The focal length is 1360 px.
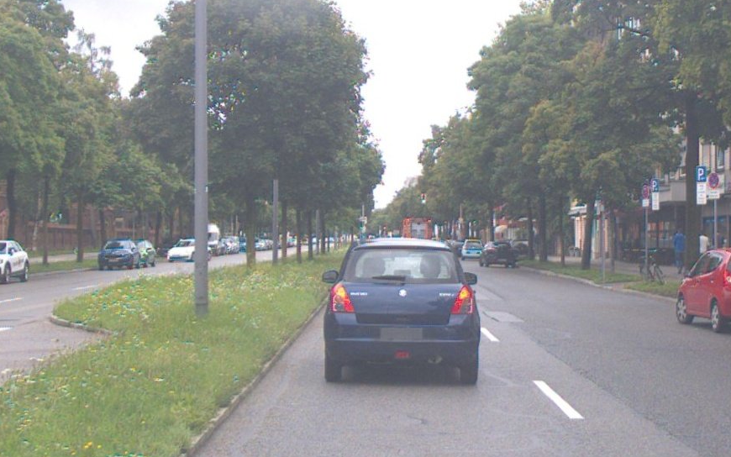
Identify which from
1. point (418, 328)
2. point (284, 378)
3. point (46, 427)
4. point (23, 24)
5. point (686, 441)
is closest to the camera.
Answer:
point (46, 427)

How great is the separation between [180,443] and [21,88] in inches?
1972

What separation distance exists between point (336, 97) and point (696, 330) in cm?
1658

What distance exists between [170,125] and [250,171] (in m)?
2.68

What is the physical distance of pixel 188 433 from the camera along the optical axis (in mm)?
9214

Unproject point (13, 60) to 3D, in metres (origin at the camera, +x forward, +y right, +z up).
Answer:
(56.53, -14.49, 6.61)

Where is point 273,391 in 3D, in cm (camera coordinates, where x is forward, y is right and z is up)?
(1346, -91, -154)

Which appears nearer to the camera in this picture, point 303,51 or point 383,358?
point 383,358

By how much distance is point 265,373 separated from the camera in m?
14.5

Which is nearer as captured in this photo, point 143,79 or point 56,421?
point 56,421

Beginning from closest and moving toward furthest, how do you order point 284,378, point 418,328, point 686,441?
1. point 686,441
2. point 418,328
3. point 284,378

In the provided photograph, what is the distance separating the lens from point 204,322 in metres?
16.9

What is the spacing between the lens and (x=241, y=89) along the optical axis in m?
37.1

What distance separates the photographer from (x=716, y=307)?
2450 cm

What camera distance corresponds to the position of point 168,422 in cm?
929

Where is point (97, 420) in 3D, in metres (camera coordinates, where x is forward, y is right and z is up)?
(9.12, -1.78, -1.22)

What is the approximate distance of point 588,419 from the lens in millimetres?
11584

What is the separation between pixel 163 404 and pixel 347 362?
13.6 ft

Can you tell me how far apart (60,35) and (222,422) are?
5350 cm

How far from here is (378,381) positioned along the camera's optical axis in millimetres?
14392

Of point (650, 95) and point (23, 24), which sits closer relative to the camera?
point (650, 95)

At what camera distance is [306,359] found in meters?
17.0

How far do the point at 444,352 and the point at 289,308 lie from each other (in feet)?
26.8
